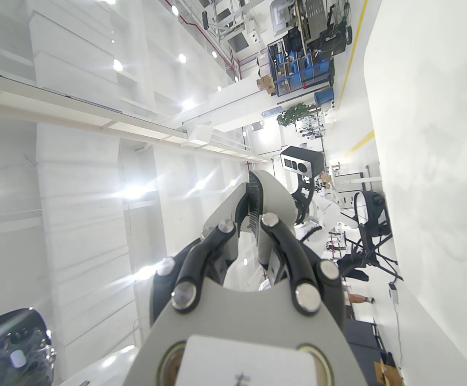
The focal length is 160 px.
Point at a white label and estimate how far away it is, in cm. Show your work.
Location: (211, 361)
Endpoints: (182, 360), (313, 360)
Size in pixels = 313 − 182 = 131 px
Physical size ≈ 3.7 cm
Depth = focal length × physical size ÷ size in pixels = 160 × 3.7 ÷ 131 = 4.5 cm
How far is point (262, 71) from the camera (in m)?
4.947
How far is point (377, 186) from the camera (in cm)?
258.0
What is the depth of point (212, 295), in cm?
6.1
